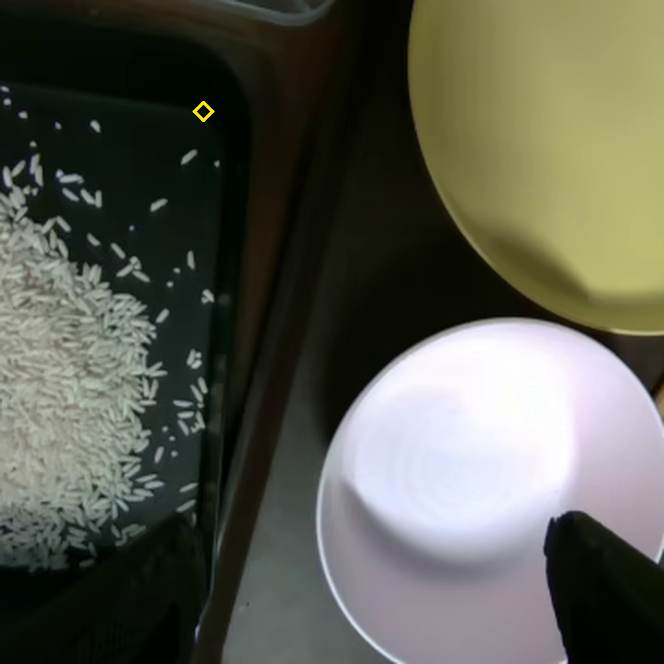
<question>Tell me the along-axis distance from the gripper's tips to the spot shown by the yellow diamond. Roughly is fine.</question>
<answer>0.15m</answer>
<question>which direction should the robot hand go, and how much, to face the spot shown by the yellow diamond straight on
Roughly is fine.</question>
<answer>0.06m to the left, then 0.05m up</answer>
